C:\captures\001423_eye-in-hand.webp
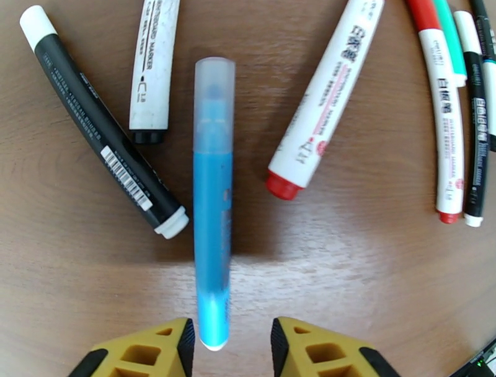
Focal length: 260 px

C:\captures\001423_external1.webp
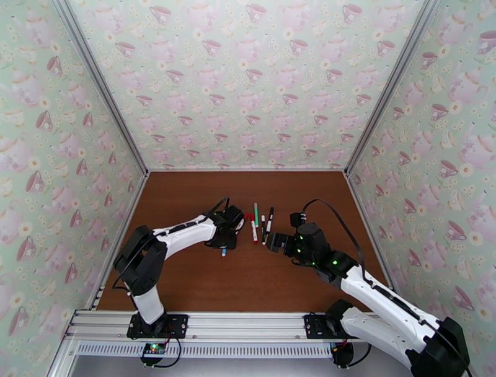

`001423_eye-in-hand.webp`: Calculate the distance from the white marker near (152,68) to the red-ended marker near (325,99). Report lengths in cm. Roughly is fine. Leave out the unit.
6
